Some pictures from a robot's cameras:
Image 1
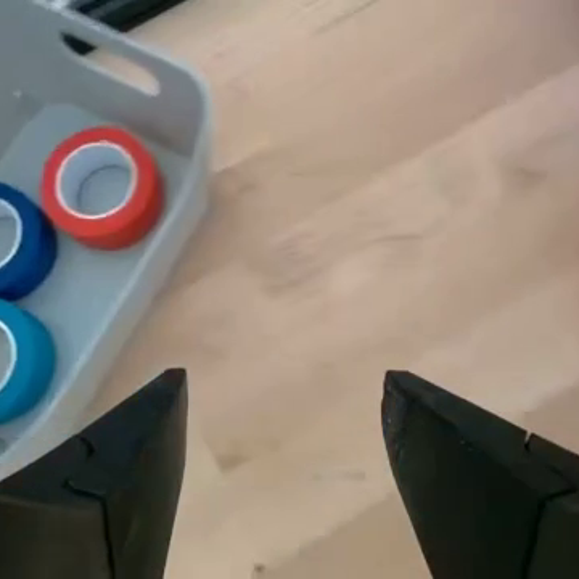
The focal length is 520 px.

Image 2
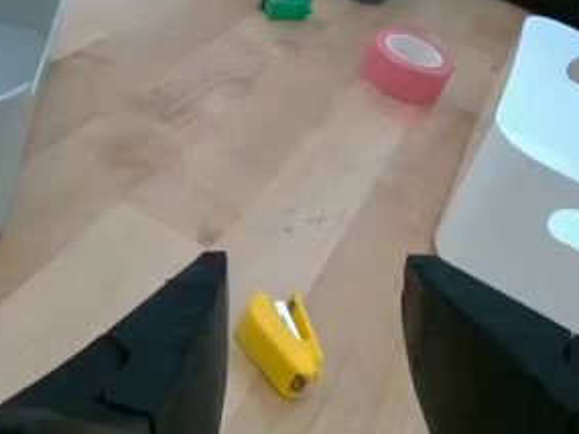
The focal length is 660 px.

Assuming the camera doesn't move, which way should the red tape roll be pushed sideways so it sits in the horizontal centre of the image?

left

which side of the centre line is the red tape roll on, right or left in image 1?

left

